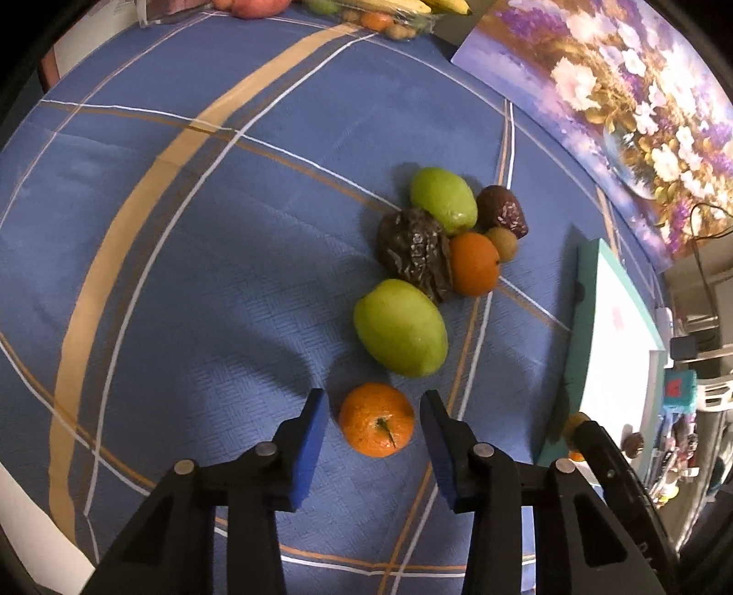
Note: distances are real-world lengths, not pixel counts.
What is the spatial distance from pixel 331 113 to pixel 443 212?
0.385ft

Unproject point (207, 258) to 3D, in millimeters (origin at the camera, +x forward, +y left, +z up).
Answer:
(128, 87, 33)

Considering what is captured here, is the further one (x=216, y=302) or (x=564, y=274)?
(x=564, y=274)

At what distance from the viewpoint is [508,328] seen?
18.2 cm

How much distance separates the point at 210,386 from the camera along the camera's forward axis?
12.0 cm

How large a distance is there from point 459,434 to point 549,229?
0.759 feet

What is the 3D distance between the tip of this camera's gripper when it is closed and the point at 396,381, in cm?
2.4

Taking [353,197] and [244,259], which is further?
[353,197]

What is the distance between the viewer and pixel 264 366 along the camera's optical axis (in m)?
0.130

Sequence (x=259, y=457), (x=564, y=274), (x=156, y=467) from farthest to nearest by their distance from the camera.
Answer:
(x=564, y=274), (x=156, y=467), (x=259, y=457)

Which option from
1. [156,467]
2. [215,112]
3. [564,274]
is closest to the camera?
[156,467]

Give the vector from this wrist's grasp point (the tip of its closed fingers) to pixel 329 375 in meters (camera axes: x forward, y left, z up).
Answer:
(0.009, 0.021, 0.008)

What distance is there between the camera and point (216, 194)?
0.133 m

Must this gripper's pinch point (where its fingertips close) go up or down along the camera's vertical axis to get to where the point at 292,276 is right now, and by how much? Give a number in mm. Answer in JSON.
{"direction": "up", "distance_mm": 58}

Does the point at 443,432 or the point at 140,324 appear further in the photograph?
the point at 140,324

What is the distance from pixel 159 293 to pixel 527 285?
247 millimetres

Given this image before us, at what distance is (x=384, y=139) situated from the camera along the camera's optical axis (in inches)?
6.87

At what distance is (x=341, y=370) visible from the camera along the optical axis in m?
0.142

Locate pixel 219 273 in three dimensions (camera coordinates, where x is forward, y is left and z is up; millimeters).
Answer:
(129, 79, 25)

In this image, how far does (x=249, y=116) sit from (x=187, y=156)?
2.10 inches

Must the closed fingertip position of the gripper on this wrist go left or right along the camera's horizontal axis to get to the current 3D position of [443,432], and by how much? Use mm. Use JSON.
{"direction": "right", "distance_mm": 24}

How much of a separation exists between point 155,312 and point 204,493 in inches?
4.07

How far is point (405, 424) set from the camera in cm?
12.3

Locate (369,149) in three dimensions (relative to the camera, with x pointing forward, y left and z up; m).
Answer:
(0.169, 0.001, 0.120)

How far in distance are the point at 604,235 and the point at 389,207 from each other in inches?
12.43

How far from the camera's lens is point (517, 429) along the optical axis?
0.568 ft

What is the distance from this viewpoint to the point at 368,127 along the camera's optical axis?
0.172m
